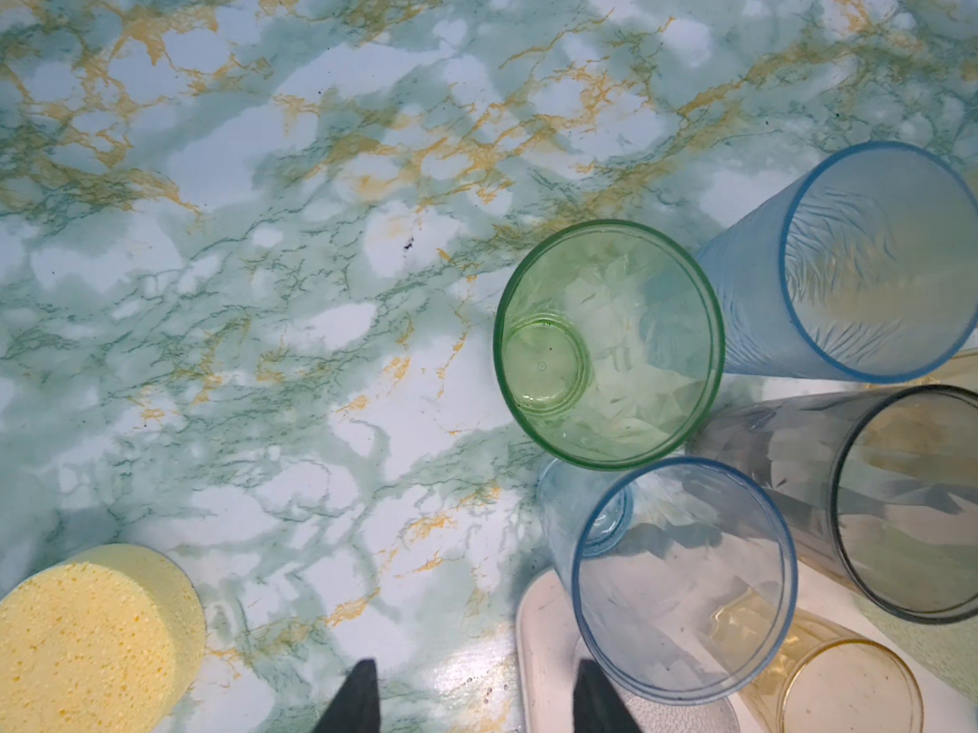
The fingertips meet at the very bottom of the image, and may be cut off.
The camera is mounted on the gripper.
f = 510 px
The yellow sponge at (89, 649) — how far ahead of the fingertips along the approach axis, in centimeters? 12.6 centimeters
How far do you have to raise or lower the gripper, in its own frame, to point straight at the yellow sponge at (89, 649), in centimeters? down 14.6 centimeters
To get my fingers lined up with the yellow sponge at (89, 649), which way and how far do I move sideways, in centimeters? left 20.1 centimeters
